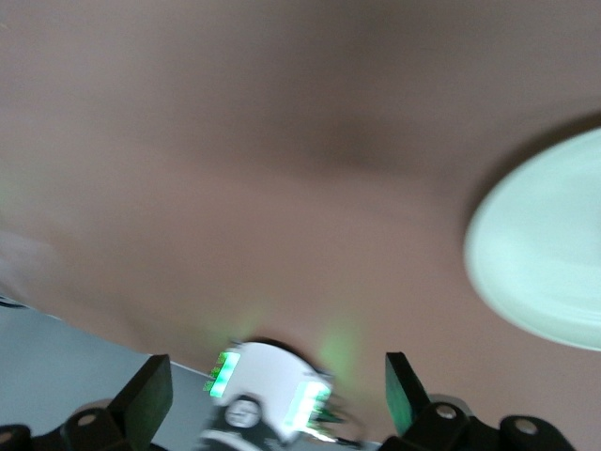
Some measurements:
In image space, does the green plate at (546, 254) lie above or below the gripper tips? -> above
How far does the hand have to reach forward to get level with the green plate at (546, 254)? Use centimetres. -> 14.6
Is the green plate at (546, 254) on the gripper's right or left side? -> right
